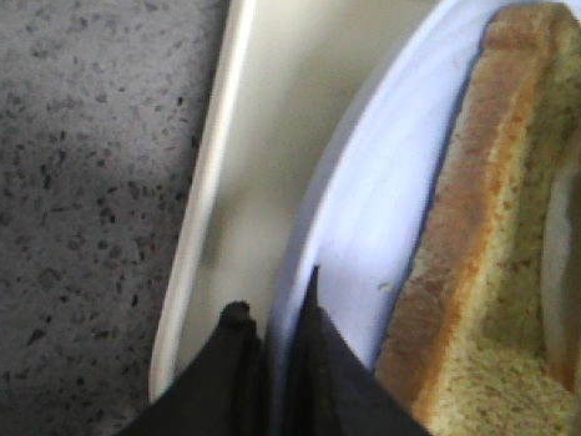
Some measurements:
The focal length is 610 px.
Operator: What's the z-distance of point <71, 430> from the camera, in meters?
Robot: The camera is 0.136 meters from point <71, 430>.
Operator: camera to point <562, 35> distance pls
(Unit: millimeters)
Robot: I'd say 157 millimeters.
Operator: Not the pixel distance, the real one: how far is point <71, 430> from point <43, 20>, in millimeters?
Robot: Roughly 89 millimeters.
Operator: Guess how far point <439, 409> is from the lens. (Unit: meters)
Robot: I'd estimate 0.149 meters.
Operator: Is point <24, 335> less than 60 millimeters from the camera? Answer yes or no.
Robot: no
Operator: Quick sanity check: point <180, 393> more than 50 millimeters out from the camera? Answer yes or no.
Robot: yes
